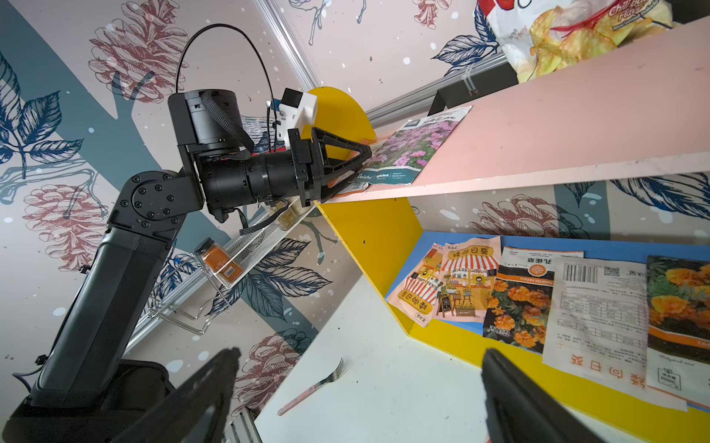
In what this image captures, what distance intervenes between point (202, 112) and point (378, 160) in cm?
22.1

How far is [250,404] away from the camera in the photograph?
729mm

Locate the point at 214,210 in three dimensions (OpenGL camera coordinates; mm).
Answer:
(-171, 10, -300)

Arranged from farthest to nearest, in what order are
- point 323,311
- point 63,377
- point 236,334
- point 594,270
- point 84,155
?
point 323,311
point 236,334
point 84,155
point 594,270
point 63,377

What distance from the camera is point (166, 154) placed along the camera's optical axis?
0.59 meters

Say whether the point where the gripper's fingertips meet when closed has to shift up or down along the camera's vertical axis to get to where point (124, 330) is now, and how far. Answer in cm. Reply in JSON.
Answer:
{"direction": "down", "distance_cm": 6.0}

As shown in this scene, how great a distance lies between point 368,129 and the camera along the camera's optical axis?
1.681 ft

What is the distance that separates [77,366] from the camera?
0.803ft

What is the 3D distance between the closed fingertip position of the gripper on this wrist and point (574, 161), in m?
0.19

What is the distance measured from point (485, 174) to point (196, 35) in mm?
652

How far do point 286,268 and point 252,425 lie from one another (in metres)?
0.39

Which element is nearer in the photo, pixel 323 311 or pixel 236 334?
pixel 236 334

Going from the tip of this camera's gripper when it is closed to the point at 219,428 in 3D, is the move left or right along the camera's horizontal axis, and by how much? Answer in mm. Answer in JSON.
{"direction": "left", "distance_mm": 48}

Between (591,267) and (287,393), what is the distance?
0.72 m

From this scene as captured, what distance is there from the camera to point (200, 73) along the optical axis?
24.42 inches

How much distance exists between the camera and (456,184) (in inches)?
9.38

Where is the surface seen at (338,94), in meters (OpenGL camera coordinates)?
(-0.033, 0.215, -0.462)

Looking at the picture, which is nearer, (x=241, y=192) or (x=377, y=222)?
(x=241, y=192)

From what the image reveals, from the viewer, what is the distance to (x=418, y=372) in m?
0.54

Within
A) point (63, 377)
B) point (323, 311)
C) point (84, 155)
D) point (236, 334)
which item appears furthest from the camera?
point (323, 311)

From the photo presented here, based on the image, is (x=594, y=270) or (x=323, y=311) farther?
(x=323, y=311)

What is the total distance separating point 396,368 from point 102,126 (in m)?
0.80

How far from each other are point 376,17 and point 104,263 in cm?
62.4

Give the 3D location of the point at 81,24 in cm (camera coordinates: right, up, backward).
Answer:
(-54.9, 36.1, -49.7)

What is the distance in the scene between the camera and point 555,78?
0.28 meters

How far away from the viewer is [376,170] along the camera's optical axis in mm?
341

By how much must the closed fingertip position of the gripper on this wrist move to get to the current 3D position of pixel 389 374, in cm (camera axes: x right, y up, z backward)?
(7.7, -28.1, -47.2)
